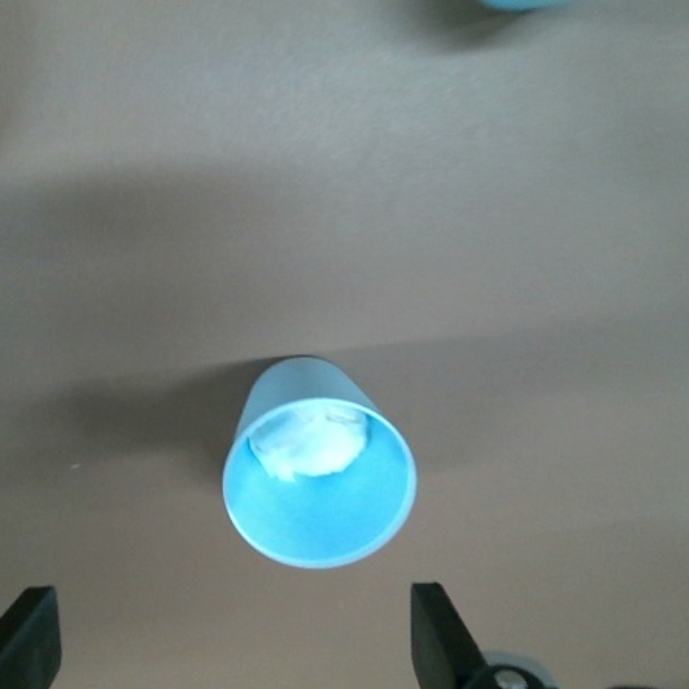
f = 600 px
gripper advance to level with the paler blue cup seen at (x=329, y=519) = 0.11 m
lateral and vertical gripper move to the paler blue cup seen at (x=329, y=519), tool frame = 0.04 m to the right; 0.02 m down
